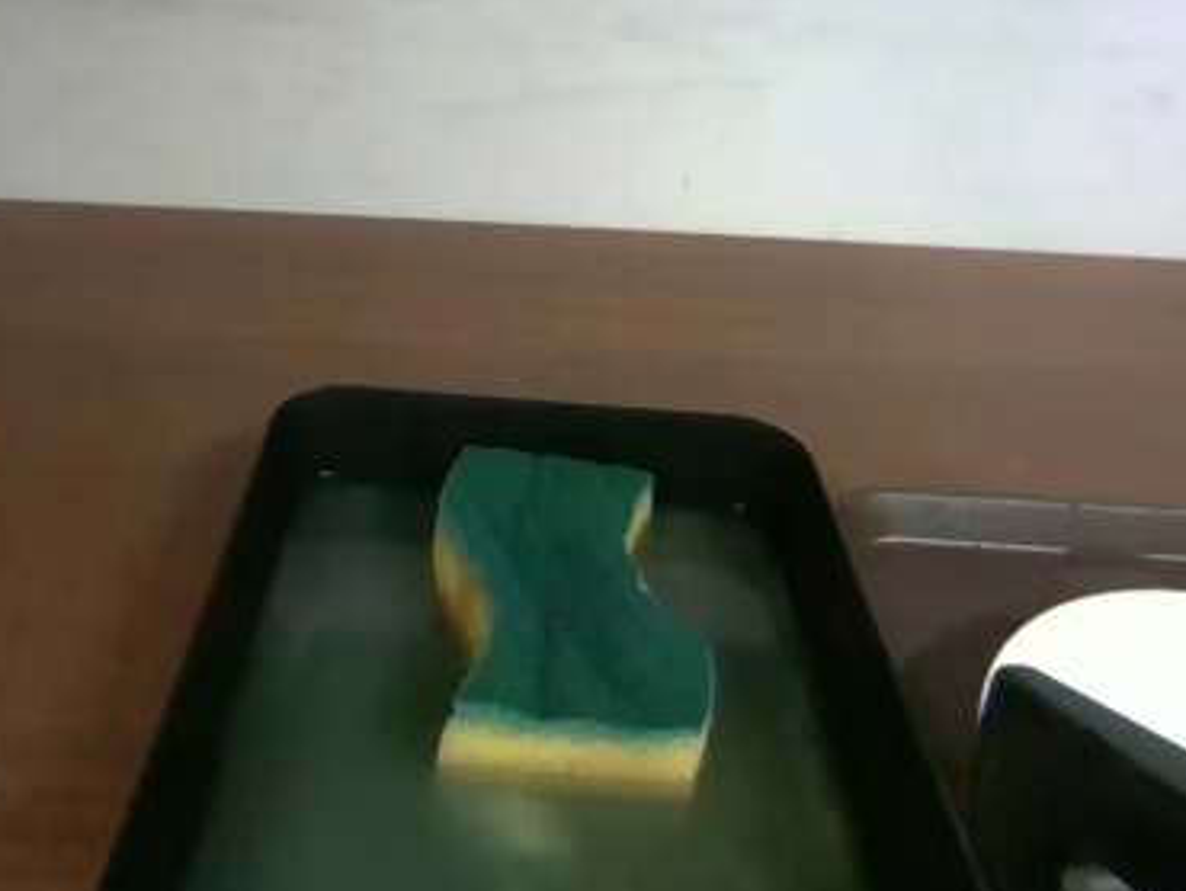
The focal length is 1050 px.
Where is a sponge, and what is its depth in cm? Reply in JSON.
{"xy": [584, 697], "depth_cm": 27.7}
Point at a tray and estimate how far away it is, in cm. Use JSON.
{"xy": [299, 831], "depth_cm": 26.1}
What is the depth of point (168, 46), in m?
0.576
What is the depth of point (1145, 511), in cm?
39.3
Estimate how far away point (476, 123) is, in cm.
59.9
